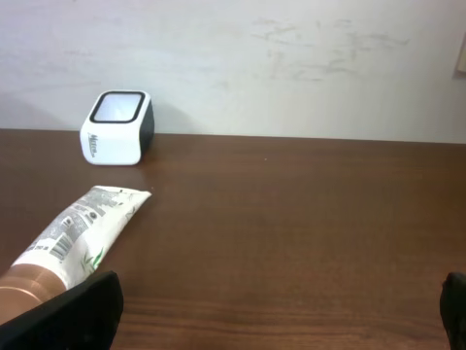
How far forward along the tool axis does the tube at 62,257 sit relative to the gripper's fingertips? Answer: Close to 13.5 centimetres.
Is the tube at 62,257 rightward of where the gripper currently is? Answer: No
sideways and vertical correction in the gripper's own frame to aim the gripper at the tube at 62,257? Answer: Move 18.0 centimetres to the left and 10.0 centimetres down.
